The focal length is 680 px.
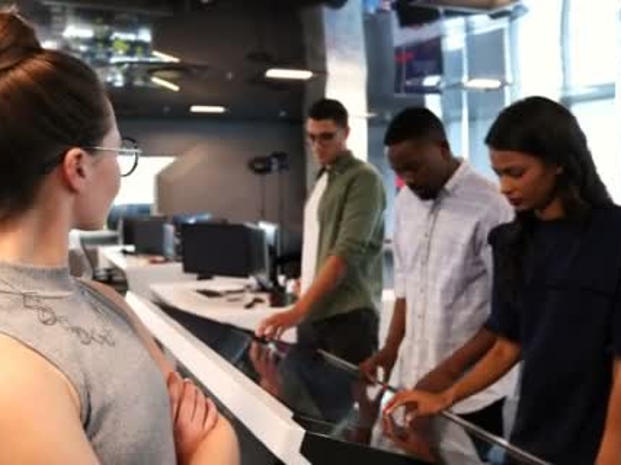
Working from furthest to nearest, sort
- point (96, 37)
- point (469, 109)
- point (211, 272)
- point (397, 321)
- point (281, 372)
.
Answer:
point (469, 109) > point (96, 37) > point (211, 272) > point (397, 321) > point (281, 372)

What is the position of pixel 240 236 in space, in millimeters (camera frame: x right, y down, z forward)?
(-443, 23, 4269)

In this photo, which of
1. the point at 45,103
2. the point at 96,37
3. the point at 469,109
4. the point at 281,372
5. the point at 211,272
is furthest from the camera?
the point at 469,109

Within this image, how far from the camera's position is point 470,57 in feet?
28.2

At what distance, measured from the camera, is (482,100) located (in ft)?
30.9

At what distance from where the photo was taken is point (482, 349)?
5.65ft

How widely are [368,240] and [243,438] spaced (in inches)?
51.2

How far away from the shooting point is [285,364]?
6.27 feet

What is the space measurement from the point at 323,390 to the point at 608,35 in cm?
661

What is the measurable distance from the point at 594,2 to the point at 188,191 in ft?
26.8

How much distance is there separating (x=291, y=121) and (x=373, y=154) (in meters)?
4.81

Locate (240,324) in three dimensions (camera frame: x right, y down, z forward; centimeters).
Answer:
(-35, 47, 340)

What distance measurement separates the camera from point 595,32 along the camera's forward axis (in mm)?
7201

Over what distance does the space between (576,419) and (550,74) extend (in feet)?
24.0

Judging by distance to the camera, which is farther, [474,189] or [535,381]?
[474,189]

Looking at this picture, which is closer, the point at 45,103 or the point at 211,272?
the point at 45,103

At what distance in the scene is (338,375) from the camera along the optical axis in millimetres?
1867

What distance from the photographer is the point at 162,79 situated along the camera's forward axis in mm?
7836

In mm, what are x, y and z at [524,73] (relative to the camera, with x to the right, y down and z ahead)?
(2550, -1906, 8288)

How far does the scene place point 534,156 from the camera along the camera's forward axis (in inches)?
55.9

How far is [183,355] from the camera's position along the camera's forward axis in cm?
173

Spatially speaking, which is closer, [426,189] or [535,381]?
[535,381]

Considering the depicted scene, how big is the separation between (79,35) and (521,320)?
5033mm
